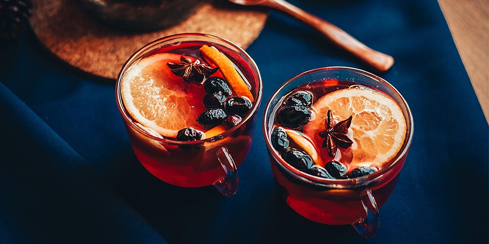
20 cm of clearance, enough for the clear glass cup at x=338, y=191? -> Yes
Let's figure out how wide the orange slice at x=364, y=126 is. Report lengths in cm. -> 6.1 cm, roughly.
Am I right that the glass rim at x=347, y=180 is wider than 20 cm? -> No
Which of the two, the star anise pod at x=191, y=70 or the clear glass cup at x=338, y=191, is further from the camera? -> The star anise pod, by depth.
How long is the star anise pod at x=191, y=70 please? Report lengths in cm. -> close to 3.3 cm
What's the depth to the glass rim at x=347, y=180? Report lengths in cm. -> The depth is 38.4 cm.
